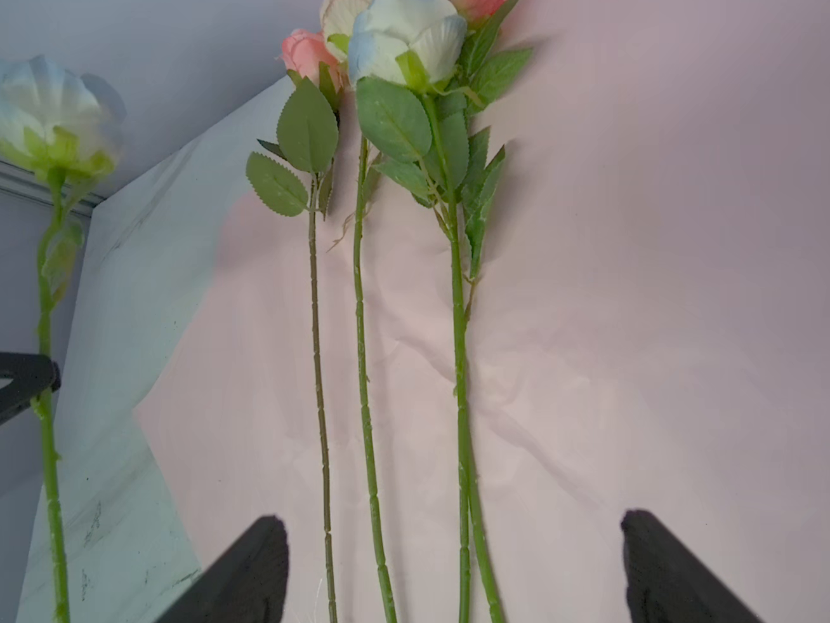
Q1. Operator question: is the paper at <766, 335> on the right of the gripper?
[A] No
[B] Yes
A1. B

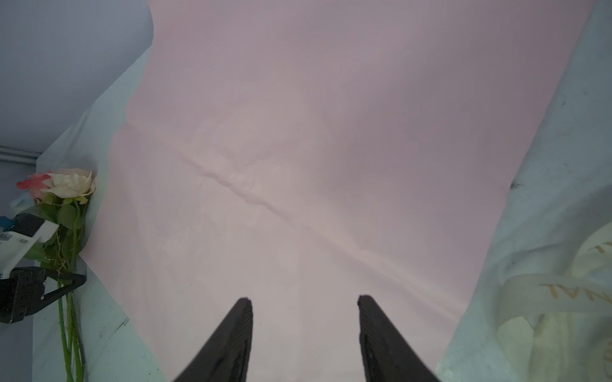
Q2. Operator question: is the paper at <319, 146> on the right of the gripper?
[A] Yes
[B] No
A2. A

